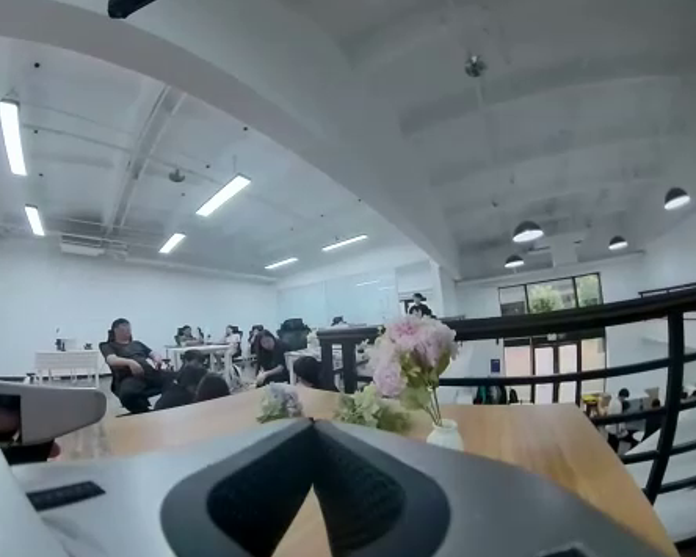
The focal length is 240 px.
* **more distant: the vase seen at <445, 436> or the spot at pixel <422, 200>:** spot at pixel <422, 200>
* **depth reading for the spot at pixel <265, 313> (centimetres):** 641
* **the spot at pixel <213, 317> observed depth (centimetres):** 573
